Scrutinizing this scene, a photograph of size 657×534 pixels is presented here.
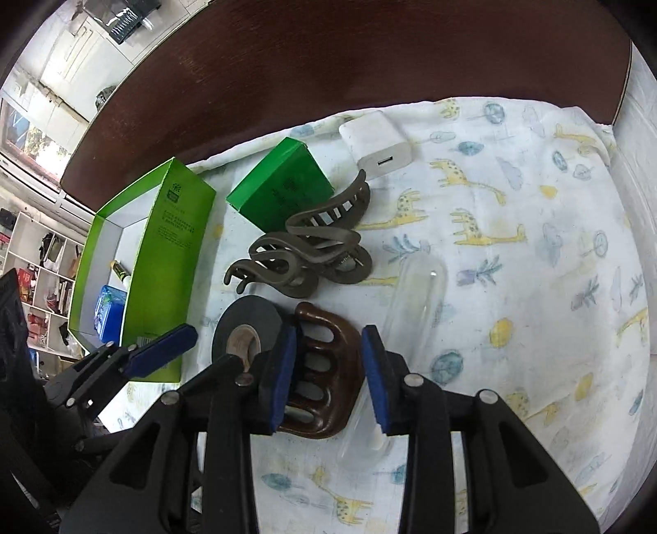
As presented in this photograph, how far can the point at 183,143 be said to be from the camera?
7.97 inches

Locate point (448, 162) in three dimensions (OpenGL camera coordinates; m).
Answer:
(0.082, 0.075, -0.151)

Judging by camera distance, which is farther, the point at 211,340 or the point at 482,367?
the point at 211,340

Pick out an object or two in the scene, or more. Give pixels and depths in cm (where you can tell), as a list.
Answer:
- white charger (378, 144): 14.7 cm
- clear plastic tube (407, 304)
- small green box (283, 189): 14.0 cm

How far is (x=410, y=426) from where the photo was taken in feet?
0.202

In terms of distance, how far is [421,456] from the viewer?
46mm

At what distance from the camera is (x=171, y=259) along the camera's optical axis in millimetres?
174

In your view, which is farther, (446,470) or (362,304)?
(362,304)

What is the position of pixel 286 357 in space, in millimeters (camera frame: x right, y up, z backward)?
(-17, -34, -94)

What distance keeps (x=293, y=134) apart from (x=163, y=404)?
0.200 m

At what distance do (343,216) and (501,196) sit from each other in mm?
106

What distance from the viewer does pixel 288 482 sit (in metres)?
0.118

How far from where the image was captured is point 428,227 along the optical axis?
0.143 meters

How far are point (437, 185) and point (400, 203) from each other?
2.9 centimetres

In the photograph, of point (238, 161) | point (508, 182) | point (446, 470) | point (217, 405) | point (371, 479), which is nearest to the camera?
point (446, 470)

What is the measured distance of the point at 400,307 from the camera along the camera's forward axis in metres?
0.135

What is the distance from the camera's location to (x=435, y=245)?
0.454 ft

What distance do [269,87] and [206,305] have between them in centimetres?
17.9
